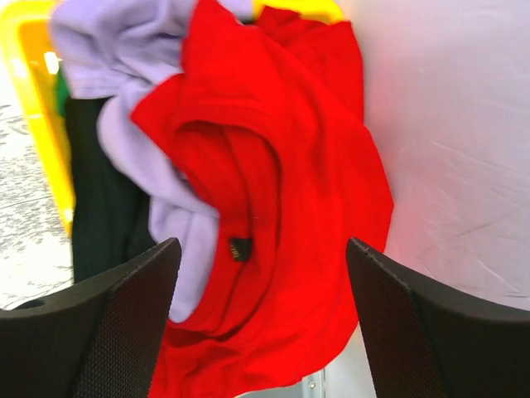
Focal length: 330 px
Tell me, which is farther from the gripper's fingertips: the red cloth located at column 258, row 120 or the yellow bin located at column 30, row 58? yellow bin
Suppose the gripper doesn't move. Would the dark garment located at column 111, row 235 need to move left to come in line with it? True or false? False
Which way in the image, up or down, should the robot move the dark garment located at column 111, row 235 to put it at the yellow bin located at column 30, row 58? up
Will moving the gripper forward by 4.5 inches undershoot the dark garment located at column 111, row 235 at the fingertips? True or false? False
